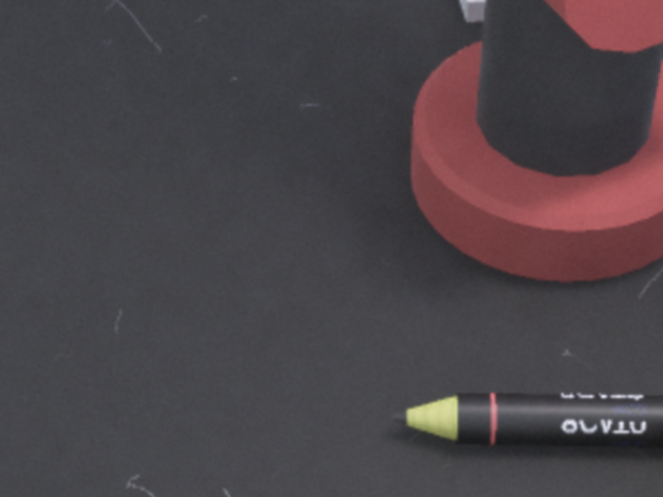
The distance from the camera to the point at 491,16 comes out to 67.8 cm.
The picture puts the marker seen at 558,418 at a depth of 64.8 cm.
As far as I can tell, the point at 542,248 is 69.7 cm from the camera.
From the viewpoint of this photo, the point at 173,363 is 68.5 cm away.
